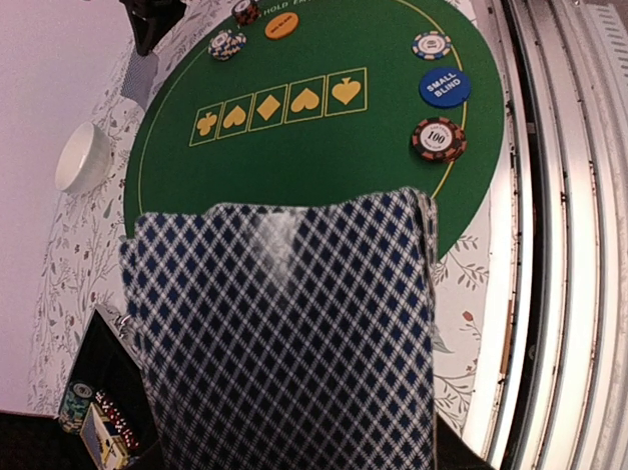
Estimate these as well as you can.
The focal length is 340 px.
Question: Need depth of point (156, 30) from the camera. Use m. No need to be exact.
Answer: Roughly 0.32 m from the viewpoint.

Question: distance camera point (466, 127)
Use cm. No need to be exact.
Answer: About 26 cm from the camera.

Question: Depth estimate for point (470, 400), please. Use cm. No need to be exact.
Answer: 21 cm from the camera.

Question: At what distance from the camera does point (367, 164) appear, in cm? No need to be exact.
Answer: Close to 29 cm.

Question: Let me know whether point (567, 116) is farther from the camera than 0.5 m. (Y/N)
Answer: N

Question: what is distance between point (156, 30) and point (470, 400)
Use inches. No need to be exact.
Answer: roughly 19 in

